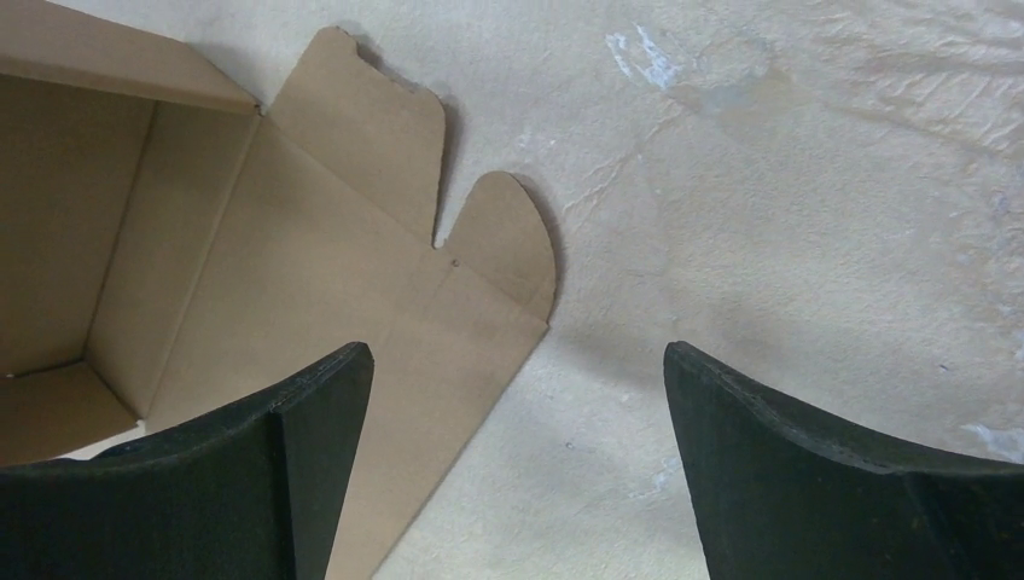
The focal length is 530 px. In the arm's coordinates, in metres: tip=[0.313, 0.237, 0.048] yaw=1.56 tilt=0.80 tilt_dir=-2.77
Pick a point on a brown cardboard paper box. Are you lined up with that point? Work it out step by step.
Brown cardboard paper box: pixel (219, 228)
Going straight down, the gripper lands at: (555, 325)
Offset right in the picture ≈ -0.149 m
Offset up in the picture ≈ 0.031 m
Picture right, in the arm's axes = (cos(yaw), sin(yaw)) = (cos(1.56), sin(1.56)) = (0.011, 1.000)
Picture up, in the arm's axes = (-sin(yaw), cos(yaw)) = (-1.000, 0.011)
Move = offset right * picture right + offset up * picture up = -0.149 * (0.011, 1.000) + 0.031 * (-1.000, 0.011) = (-0.033, -0.149) m
New position = tip + move = (0.313, 0.237) + (-0.033, -0.149) = (0.280, 0.088) m
Distance to move = sqrt((-0.033)^2 + (-0.149)^2) = 0.153 m
Lined up (within 0.02 m)? 0.153 >= 0.02, so no
